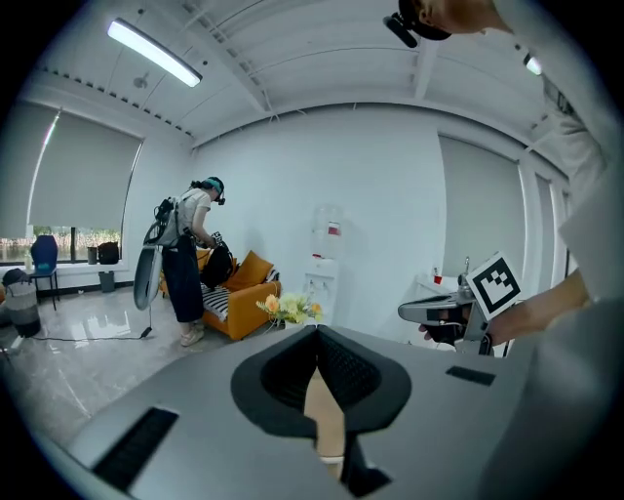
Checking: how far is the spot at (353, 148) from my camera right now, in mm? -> about 1345 millimetres
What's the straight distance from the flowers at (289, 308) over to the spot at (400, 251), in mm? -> about 1183 millimetres
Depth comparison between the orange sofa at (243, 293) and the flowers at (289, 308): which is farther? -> the orange sofa
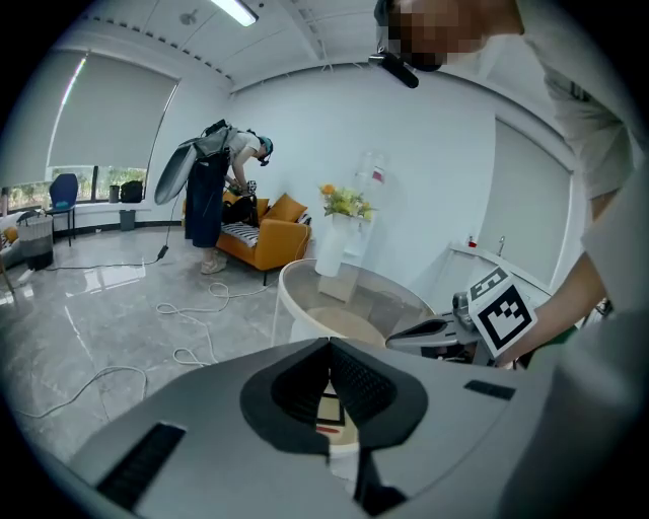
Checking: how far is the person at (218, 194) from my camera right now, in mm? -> about 922 millimetres
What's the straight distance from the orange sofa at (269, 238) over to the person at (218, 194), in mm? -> about 506 millimetres
